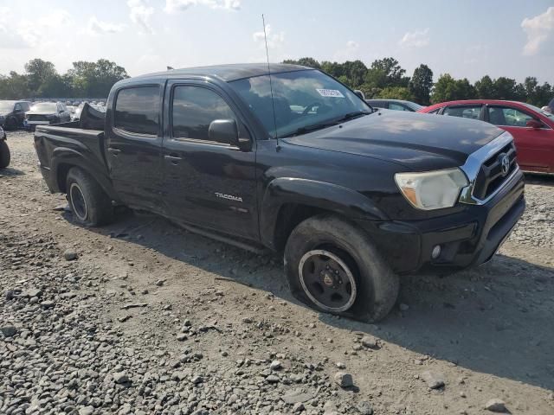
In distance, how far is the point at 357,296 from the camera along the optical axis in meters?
3.35

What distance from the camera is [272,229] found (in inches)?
145

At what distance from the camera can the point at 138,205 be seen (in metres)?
4.97

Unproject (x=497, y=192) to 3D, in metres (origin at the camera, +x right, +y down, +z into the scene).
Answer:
(1.59, -0.11, 3.30)

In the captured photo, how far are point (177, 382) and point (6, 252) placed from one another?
130 inches

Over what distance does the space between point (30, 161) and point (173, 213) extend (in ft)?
28.2

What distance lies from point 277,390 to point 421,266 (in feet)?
4.00

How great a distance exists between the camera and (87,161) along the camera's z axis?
5.41 metres

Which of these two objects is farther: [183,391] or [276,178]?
[276,178]

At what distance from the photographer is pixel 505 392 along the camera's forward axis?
2652mm

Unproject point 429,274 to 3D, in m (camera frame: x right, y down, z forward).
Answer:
(1.05, 0.46, 3.12)

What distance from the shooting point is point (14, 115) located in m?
20.5

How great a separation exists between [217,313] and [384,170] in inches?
68.9

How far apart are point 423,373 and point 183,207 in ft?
8.49

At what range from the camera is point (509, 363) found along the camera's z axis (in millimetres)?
2908

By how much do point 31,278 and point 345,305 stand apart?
9.89ft

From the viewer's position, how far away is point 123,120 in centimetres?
489

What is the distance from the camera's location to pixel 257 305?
3787 millimetres

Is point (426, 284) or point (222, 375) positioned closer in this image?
point (222, 375)

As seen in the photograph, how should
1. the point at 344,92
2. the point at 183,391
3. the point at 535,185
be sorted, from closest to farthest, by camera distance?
the point at 183,391 < the point at 344,92 < the point at 535,185

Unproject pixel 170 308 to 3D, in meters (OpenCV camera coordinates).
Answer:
(-0.89, 0.84, 3.79)

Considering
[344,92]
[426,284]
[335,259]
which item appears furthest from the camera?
[344,92]

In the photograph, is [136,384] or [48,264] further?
[48,264]
